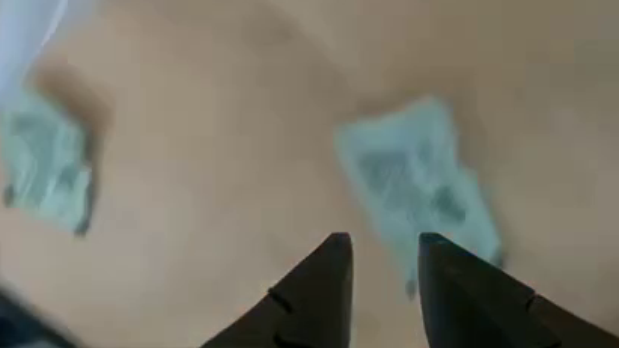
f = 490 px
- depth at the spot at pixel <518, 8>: 10.4 cm.
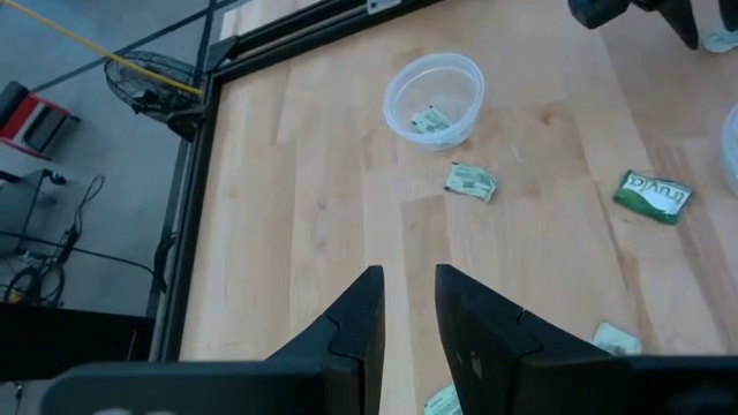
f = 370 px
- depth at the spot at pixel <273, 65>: 59.6 cm.
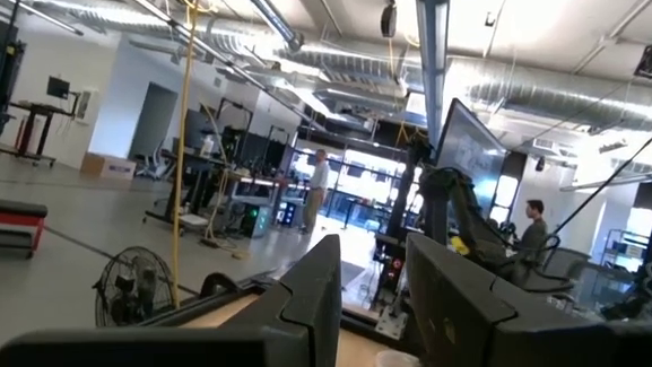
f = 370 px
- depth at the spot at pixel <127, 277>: 174.6 cm.
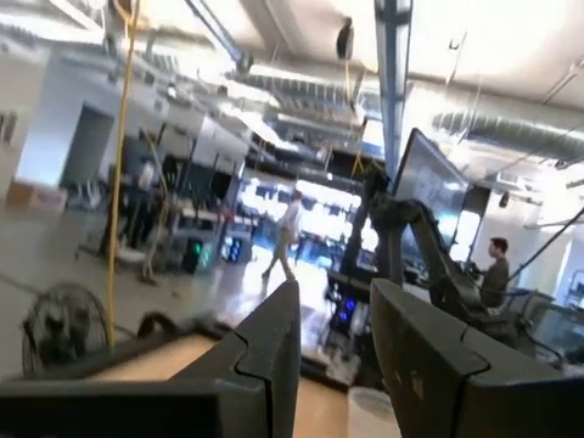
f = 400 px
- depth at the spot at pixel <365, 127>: 525.0 cm.
